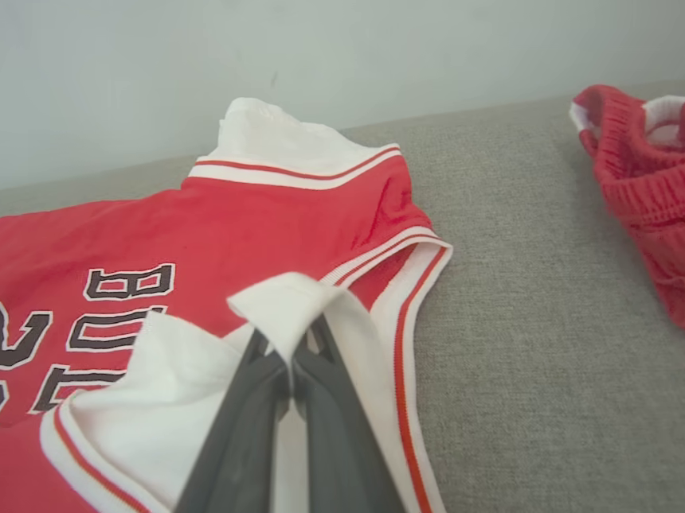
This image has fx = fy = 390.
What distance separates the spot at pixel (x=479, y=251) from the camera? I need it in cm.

It's about 19.6 cm away.

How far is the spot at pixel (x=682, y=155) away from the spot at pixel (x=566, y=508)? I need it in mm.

It's about 130 mm.

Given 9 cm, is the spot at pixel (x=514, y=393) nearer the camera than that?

no

